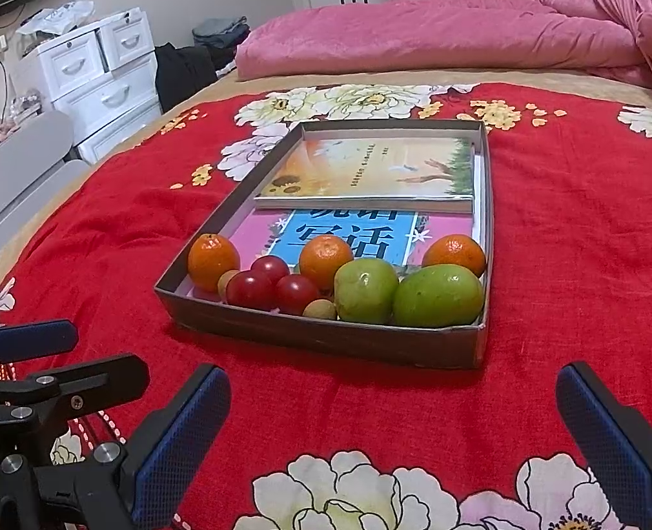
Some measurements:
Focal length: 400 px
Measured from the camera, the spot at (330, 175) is 0.393 m away.
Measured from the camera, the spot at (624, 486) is 0.056 m away.
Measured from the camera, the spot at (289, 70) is 0.818 m away.
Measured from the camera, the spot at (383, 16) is 0.782 m away.
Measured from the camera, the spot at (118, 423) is 0.225 m away.
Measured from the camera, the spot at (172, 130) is 0.641 m away.
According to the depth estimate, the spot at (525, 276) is 0.247 m from the camera.
